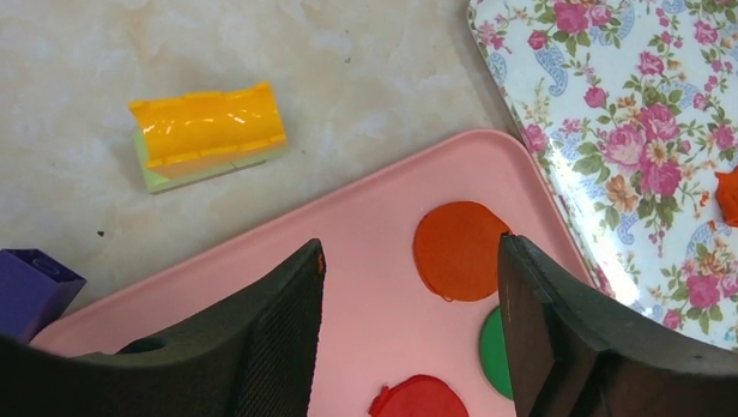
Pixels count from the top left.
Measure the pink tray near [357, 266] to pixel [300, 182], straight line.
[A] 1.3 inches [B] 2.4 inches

B

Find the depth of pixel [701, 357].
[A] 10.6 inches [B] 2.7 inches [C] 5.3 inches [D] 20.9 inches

B

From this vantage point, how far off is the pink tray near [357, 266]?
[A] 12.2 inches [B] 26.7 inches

A

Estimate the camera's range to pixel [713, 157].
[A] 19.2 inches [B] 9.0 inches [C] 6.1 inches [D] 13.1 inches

D

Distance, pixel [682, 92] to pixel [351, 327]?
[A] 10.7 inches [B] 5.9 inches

A

